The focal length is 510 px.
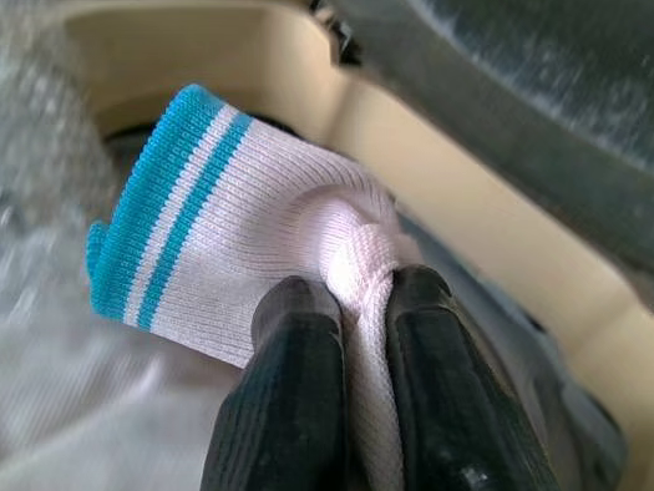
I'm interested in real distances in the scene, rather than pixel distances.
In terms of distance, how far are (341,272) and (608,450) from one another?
34.2 centimetres

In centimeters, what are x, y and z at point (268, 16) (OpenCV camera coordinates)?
(-4.7, -18.4, 41.6)

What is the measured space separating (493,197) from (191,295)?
0.324 metres

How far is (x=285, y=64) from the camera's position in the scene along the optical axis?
44.4 centimetres

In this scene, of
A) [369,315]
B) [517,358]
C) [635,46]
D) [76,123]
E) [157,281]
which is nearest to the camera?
[369,315]

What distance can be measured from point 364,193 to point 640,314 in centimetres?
30.5

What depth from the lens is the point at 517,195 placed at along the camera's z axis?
1.207 feet

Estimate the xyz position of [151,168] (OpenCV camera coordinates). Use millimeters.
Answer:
(-31, -14, 91)

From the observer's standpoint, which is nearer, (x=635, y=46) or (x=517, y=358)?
(x=635, y=46)

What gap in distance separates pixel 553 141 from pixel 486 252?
98mm

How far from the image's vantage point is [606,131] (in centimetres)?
33.1

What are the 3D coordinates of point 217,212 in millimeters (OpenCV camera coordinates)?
(-20, -6, 92)

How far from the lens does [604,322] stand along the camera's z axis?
34.6 centimetres

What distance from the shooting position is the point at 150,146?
0.091 metres

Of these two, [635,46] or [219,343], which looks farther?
[635,46]

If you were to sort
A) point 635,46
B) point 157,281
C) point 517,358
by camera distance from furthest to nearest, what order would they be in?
point 517,358 > point 635,46 > point 157,281

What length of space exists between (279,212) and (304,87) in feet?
1.244

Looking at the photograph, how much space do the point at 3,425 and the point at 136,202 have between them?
0.047 metres

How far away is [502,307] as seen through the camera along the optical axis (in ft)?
1.346

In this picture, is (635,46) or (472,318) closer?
(635,46)

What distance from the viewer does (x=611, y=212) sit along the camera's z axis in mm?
332

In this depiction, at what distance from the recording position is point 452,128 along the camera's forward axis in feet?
1.270

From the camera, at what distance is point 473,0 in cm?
36.3
